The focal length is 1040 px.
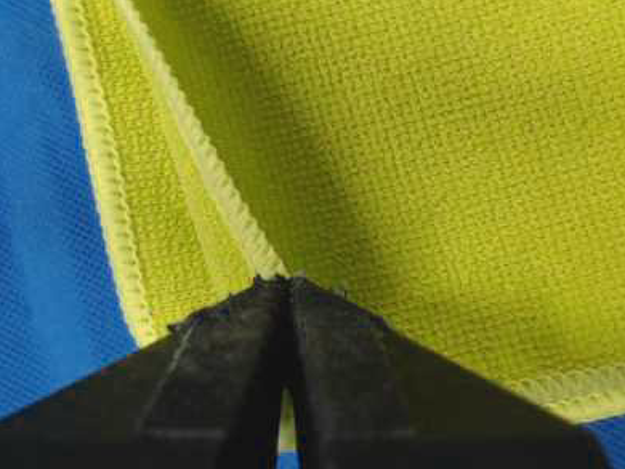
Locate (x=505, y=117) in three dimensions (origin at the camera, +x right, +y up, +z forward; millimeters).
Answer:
(34, 21, 186)

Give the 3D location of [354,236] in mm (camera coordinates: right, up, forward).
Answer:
(7, 0, 183)

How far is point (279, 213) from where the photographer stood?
0.602 ft

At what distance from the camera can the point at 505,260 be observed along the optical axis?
0.184m

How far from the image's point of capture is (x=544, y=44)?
7.38 inches

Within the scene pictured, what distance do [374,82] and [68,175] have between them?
0.070 metres

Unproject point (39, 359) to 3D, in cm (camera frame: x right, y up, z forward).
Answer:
(-5.6, -2.6, 21.4)

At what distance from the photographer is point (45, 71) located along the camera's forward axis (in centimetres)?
21.8

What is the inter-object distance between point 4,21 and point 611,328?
0.137 m

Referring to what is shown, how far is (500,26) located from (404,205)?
0.037 m

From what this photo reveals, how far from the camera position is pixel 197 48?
18.6 cm

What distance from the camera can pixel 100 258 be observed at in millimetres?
212

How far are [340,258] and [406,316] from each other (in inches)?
0.60

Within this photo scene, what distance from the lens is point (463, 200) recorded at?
0.605 ft

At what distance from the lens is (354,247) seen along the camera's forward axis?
18.3cm

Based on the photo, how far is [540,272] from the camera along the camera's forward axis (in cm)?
18.4

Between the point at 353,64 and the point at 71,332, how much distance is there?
0.080 metres
